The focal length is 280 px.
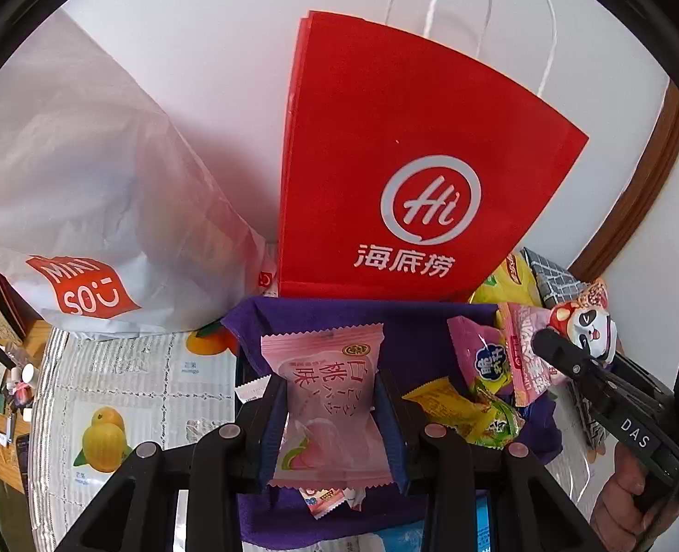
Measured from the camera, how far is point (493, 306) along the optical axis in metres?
0.321

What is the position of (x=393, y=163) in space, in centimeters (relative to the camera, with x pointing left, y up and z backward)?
(-3.7, 7.7, -18.0)

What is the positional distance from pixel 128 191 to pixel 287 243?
5.13 inches

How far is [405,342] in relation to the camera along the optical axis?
29.6 cm

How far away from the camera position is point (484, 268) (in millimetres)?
270

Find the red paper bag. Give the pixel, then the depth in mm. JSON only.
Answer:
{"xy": [410, 178], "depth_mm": 190}

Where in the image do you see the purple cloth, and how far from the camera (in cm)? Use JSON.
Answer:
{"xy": [419, 335], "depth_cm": 30.4}

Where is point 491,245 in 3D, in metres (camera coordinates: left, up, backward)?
(-0.146, 0.032, -0.246)

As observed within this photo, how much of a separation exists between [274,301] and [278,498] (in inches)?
6.91

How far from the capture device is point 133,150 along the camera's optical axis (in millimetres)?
116

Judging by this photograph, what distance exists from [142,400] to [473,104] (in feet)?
1.152

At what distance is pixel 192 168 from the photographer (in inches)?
7.29

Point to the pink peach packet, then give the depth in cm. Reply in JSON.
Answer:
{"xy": [332, 400], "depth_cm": 10.7}

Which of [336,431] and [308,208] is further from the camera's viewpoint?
[308,208]

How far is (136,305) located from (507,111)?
0.994 feet

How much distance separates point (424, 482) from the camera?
0.197 feet

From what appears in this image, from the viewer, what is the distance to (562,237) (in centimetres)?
45.0

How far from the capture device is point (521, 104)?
138 mm

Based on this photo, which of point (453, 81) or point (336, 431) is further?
point (453, 81)

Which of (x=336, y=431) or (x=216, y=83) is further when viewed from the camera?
(x=216, y=83)
